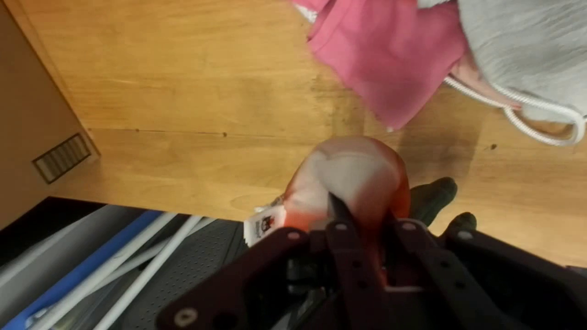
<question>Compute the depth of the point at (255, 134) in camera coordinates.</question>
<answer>40.3 cm</answer>
